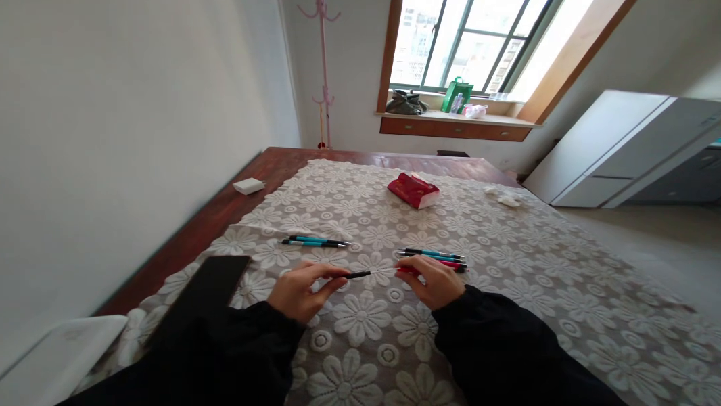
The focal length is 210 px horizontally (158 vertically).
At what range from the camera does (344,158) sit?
2.798 ft

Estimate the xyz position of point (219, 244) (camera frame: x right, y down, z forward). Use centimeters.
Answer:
(-28.5, 11.0, 44.7)

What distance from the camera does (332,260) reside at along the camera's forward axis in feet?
1.361

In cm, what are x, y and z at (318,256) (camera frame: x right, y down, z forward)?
(-8.2, 14.0, 42.4)

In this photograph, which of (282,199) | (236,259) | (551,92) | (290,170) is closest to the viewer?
(236,259)

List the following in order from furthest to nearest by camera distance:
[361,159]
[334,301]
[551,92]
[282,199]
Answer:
[551,92] > [361,159] > [282,199] > [334,301]

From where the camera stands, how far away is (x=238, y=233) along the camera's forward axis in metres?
0.468

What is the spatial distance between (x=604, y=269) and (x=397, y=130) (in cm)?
171.7

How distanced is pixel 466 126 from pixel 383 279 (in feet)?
6.494

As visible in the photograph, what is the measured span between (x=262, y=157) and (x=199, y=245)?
503 millimetres

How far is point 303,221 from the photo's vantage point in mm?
510

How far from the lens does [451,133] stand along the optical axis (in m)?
1.763

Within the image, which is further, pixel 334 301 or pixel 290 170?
pixel 290 170

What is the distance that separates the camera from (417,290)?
0.309 m

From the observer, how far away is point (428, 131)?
178.0cm

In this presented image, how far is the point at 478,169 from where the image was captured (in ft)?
2.779

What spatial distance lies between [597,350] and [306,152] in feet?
3.275

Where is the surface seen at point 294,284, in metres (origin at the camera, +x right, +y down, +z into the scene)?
(-0.087, 0.145, 0.288)

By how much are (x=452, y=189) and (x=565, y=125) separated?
6.310ft

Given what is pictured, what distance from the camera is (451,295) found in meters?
0.285

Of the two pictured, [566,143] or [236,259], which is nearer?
[236,259]

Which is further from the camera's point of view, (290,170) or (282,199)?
(290,170)

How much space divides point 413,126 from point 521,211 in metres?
1.470
